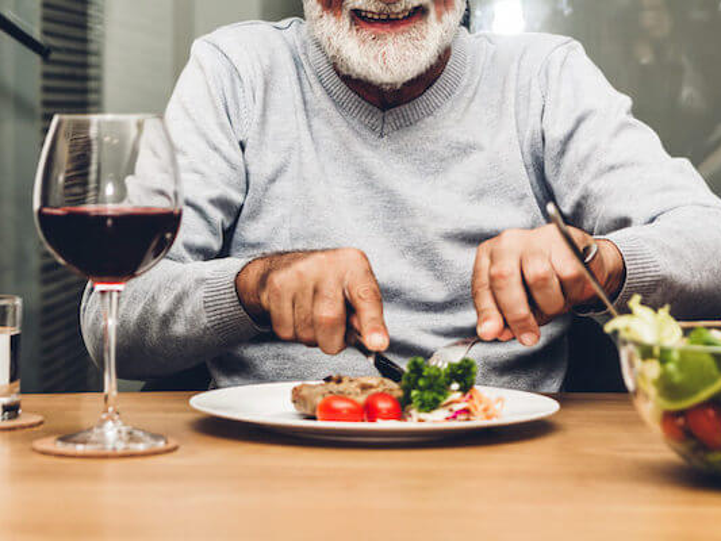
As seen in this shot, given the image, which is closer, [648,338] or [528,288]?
[648,338]

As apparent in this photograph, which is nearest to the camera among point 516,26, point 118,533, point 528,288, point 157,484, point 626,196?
point 118,533

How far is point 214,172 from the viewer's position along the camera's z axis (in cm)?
168

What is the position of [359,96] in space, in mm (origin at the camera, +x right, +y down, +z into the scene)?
(-2, -304, 1763)

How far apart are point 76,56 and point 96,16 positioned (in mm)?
123

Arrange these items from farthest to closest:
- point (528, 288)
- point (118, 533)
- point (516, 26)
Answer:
point (516, 26)
point (528, 288)
point (118, 533)

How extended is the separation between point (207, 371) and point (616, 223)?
2.34 ft

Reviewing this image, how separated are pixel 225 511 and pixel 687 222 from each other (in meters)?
1.03

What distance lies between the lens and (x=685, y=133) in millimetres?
2594

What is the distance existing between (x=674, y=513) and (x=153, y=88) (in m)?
2.39

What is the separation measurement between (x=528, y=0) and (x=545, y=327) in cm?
120

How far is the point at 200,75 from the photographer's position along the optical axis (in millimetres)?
1772

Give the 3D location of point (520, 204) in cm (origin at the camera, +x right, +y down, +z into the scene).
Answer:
(28, -11, 174)

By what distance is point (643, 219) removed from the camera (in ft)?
5.18

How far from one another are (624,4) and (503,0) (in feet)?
1.01

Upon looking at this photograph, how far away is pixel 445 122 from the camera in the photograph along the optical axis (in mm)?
1745

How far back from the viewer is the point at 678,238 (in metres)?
1.42

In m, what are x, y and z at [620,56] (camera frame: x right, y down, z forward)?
(0.66, -0.55, 2.57)

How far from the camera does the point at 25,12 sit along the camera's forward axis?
2789mm

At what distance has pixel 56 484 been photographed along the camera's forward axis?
715 millimetres

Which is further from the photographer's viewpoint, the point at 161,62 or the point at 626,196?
the point at 161,62

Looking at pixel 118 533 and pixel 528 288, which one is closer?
pixel 118 533

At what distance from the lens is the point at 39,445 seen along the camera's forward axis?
0.84m
